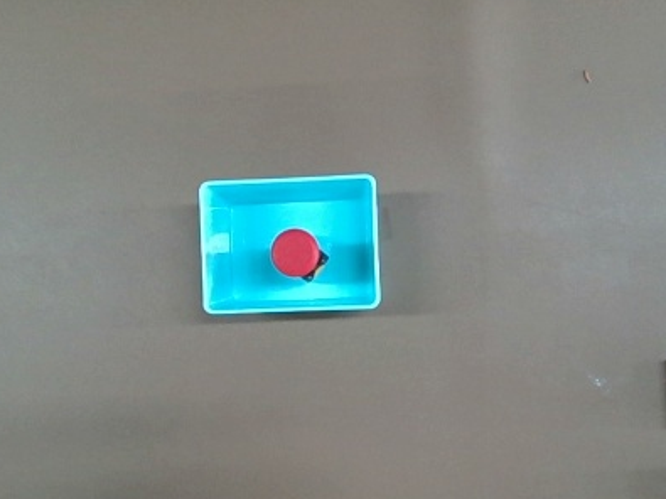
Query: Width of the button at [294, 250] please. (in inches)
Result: 1.7
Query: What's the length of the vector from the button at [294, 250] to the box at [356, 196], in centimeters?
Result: 9.5
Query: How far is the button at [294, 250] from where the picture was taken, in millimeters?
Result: 515
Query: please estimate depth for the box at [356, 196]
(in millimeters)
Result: 576
